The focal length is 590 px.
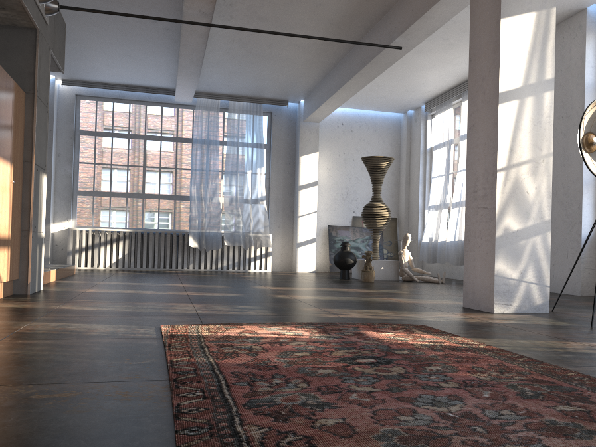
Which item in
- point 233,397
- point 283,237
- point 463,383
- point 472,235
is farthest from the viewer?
point 283,237

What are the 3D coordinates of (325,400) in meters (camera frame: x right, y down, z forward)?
(0.09, 0.61, 2.02)

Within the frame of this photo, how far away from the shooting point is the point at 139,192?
1322 cm

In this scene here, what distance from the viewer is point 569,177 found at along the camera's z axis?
8177mm

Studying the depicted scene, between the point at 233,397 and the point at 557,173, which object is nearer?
the point at 233,397

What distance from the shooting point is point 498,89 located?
533cm

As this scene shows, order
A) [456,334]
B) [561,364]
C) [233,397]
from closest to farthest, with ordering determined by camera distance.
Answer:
[233,397], [561,364], [456,334]

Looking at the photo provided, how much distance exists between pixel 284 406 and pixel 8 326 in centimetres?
254

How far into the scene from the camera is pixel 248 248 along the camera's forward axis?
498 inches

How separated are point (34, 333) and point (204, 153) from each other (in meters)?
10.2

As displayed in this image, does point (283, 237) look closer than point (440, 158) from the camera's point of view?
No

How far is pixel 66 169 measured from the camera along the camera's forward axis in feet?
42.4

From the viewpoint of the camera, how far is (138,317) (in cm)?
435

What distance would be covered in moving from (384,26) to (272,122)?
5.69 metres

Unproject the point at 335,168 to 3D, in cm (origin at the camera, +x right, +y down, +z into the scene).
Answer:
(90, -133, 1427)

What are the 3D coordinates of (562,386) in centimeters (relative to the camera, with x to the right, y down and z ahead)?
(106, 66, 229)

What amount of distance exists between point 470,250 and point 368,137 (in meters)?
9.10

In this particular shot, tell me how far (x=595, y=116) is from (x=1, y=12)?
5580mm

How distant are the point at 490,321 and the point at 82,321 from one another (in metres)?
3.03

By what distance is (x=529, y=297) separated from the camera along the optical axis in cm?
532

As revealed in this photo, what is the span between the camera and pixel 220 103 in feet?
45.0

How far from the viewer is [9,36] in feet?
20.2

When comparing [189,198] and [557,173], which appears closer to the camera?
[557,173]
